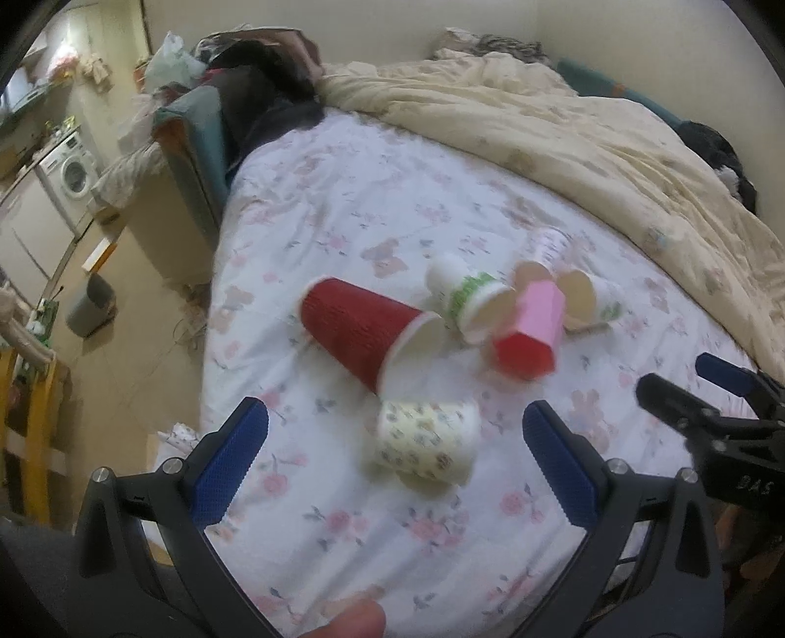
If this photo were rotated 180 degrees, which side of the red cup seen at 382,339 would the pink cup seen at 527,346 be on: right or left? left
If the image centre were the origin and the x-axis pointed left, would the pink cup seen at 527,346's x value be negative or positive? negative
